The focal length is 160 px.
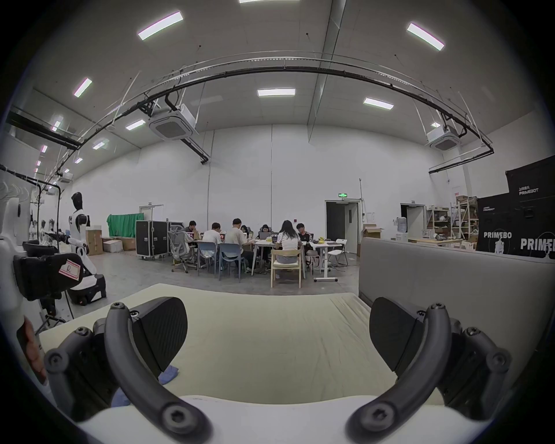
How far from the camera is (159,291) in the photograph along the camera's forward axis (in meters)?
1.200

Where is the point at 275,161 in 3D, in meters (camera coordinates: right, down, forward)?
(-0.063, -2.396, 6.164)

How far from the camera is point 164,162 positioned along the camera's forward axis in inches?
247.91

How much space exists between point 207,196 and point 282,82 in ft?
16.292

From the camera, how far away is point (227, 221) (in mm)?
6104

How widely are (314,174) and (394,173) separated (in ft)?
12.614

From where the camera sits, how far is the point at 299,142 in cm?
617.5

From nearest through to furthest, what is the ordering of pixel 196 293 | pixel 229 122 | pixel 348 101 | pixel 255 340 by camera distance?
pixel 255 340
pixel 196 293
pixel 348 101
pixel 229 122

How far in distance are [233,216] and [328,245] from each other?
408.4 cm

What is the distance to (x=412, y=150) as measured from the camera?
6029 millimetres

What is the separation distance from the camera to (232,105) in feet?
15.864

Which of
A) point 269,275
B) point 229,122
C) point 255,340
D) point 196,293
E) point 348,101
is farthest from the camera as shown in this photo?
point 229,122

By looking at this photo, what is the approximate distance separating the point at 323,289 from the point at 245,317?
206.9cm

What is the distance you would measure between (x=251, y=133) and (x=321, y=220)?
4.588 meters

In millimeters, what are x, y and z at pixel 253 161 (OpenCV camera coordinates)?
(-954, -2408, 6183)

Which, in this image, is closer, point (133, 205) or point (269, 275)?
point (269, 275)

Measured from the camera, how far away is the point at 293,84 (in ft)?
12.957

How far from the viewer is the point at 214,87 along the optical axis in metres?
3.788

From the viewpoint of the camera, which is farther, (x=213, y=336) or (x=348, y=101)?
(x=348, y=101)

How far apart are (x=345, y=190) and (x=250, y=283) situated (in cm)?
501.8

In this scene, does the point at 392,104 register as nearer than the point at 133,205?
Yes

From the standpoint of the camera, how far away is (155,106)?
250.5cm

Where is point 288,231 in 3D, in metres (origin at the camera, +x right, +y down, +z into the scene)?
(0.213, 0.168, 3.058)
